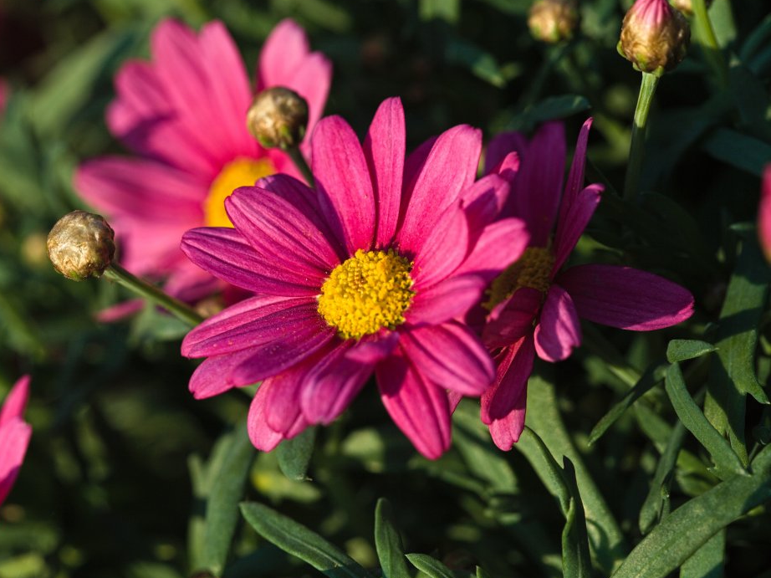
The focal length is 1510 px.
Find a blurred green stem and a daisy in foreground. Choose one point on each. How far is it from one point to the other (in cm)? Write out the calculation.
Blurred green stem: at (640, 135), depth ≈ 19.5 cm
Daisy in foreground: at (356, 282), depth ≈ 20.1 cm
Difference in the image plane ≈ 4.1 cm
Depth difference = 20.1 - 19.5 = 0.6 cm
Total distance = sqrt(difference in the image plane^2 + depth difference^2) = sqrt(4.1^2 + 0.6^2) = 4.1 cm
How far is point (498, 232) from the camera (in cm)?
17.8
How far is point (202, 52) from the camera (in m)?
0.250
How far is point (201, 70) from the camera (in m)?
0.253
